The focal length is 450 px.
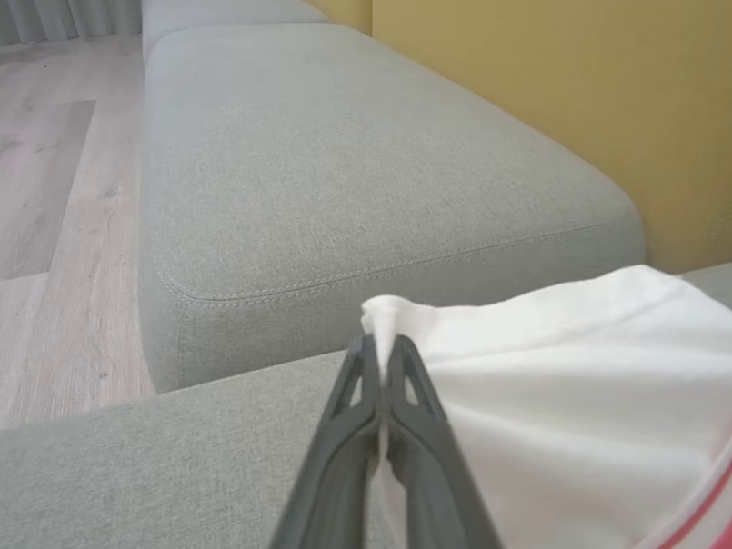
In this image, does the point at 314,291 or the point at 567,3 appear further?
the point at 567,3

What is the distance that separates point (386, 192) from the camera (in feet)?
1.495

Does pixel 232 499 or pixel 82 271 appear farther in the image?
pixel 82 271

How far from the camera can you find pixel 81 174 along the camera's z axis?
1302 millimetres

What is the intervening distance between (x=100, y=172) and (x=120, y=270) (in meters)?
0.531

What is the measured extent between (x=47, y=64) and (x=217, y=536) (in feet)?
9.440

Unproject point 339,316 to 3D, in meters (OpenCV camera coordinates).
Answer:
(-0.023, 0.037, 0.390)

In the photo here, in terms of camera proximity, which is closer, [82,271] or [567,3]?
[567,3]

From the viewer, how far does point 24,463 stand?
22.0 centimetres

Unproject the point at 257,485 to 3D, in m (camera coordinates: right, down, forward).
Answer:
(-0.050, 0.098, 0.199)

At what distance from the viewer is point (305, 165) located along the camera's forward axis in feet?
1.606

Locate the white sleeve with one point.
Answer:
[591,390]

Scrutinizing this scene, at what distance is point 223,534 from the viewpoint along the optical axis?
7.07 inches

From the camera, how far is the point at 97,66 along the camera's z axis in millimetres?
2245

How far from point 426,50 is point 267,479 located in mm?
1021

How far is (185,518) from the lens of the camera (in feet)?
0.614

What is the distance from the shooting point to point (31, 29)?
2.702 m

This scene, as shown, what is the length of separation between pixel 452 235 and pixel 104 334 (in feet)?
2.224

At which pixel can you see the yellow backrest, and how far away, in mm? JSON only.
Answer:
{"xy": [664, 83], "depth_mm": 511}
